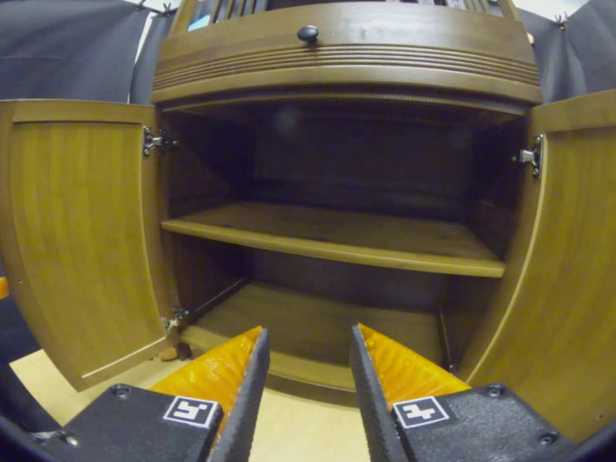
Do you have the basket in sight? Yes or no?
no
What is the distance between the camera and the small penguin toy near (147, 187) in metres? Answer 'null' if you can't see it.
null
